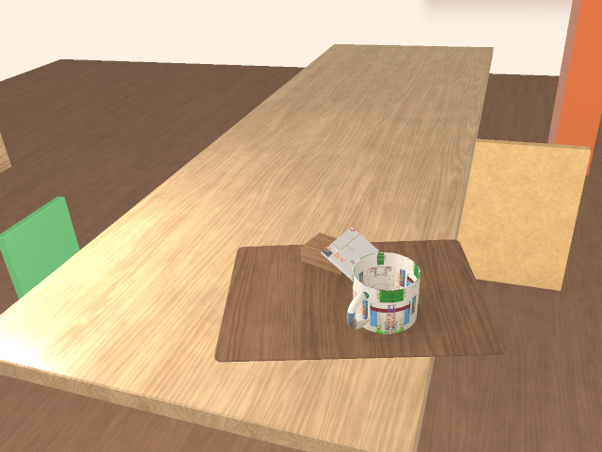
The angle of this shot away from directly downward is 60°.
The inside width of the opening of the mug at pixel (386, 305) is 8.4 cm.
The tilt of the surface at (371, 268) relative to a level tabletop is 89°.
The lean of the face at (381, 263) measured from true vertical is 1°.
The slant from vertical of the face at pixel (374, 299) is 1°.
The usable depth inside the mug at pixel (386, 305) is 6.2 cm.
